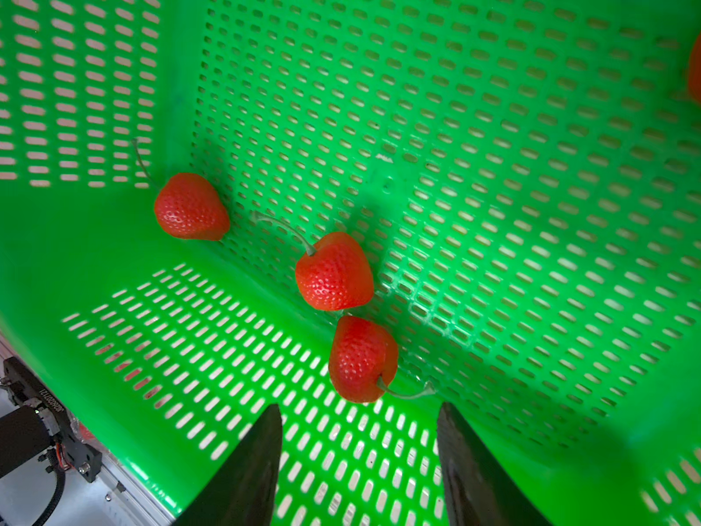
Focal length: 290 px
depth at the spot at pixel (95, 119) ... 17.1 cm
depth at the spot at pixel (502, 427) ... 16.4 cm
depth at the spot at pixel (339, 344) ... 16.4 cm
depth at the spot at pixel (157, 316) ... 17.8 cm
